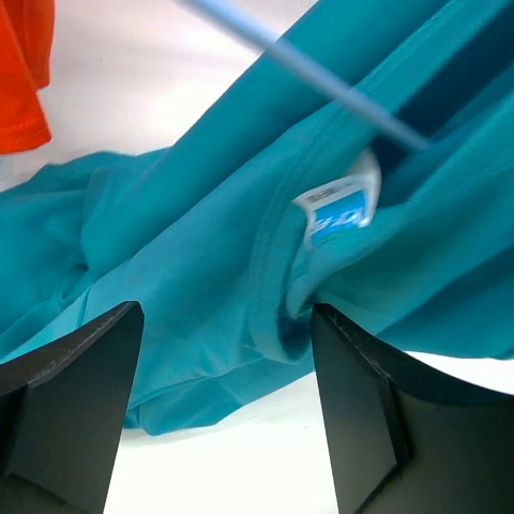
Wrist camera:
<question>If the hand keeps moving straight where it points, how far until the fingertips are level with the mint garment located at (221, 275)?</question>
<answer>0.007 meters.</answer>
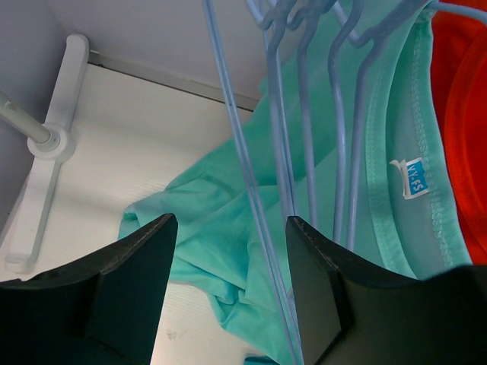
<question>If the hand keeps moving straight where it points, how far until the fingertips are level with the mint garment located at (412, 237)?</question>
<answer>0.013 meters.</answer>
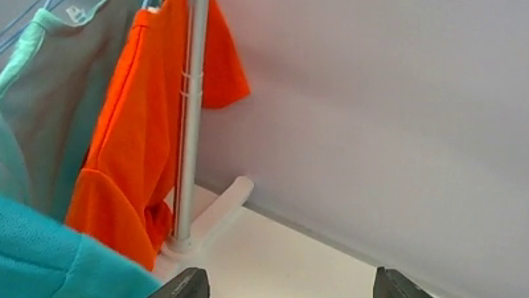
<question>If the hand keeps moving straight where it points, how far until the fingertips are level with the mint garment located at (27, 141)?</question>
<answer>0.246 meters.</answer>
